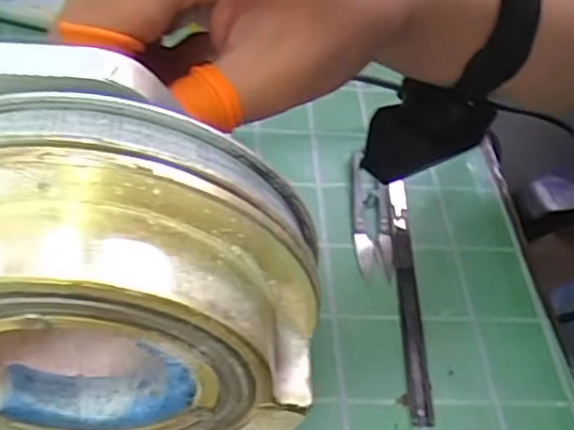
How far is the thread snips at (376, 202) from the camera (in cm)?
38.7
